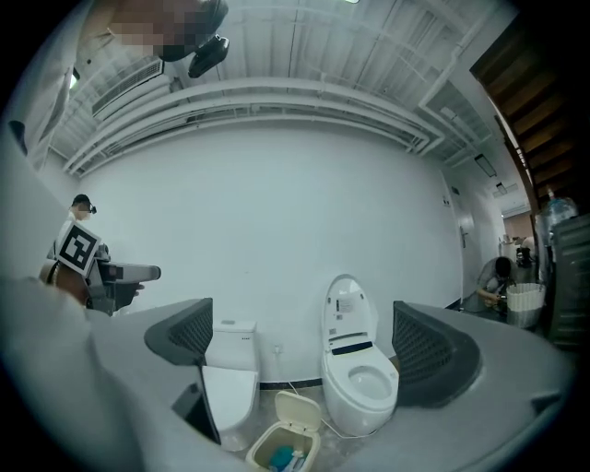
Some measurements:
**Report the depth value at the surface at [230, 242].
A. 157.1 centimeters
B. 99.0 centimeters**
B

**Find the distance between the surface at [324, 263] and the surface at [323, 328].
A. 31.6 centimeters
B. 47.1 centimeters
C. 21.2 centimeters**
B

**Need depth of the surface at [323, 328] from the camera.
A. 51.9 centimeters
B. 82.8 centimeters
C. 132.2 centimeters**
B

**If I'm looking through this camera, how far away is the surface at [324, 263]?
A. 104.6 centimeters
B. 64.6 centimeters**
A

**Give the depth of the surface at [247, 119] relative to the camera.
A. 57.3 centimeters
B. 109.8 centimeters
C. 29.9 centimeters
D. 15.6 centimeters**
B

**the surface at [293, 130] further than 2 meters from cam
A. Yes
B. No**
B

